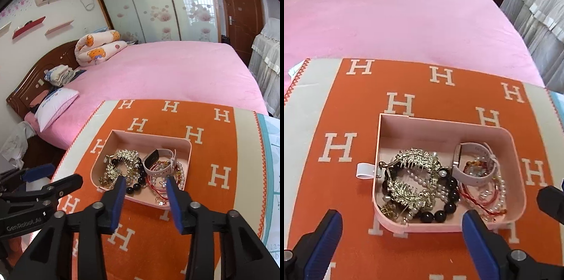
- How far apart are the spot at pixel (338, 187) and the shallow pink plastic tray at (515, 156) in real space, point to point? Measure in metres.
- Somewhere around 0.226 metres.
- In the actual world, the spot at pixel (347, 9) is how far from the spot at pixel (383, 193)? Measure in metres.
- Roughly 0.852 metres in a straight line.
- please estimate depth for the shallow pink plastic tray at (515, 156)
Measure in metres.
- About 0.261 metres from the camera.
